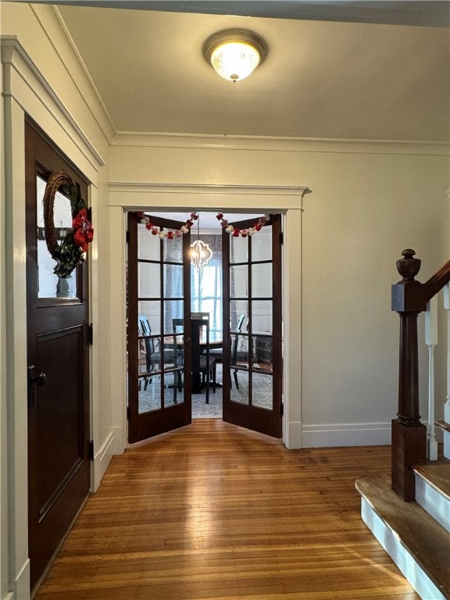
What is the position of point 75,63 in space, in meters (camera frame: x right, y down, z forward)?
(-0.87, -1.37, 1.92)

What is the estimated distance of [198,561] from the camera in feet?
5.48

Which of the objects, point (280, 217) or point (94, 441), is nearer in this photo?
point (94, 441)

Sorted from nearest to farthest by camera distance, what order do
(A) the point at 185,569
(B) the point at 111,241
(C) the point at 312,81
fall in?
(A) the point at 185,569 → (C) the point at 312,81 → (B) the point at 111,241

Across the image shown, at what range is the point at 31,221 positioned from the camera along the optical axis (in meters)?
1.48

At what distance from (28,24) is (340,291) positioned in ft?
8.85

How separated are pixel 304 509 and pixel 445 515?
80 centimetres

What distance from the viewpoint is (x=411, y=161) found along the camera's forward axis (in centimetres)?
302

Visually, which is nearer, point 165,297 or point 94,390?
point 94,390

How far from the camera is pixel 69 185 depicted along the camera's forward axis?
74.1 inches

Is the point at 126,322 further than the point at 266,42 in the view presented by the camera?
Yes

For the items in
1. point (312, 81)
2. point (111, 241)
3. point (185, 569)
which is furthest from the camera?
point (111, 241)

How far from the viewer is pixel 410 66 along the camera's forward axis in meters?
2.00

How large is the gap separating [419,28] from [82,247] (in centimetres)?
216

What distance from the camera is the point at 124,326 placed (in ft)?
9.41

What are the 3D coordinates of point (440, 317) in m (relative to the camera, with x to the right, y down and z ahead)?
(1.98, 0.16, 3.05)

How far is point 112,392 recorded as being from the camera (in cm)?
281

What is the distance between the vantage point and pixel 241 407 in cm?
343

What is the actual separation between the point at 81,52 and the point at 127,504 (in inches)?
108

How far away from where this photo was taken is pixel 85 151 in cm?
213

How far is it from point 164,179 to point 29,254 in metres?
1.69

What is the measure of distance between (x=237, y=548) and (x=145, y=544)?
50 centimetres

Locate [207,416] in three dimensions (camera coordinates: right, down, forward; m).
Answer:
(-0.20, 1.34, 3.80)
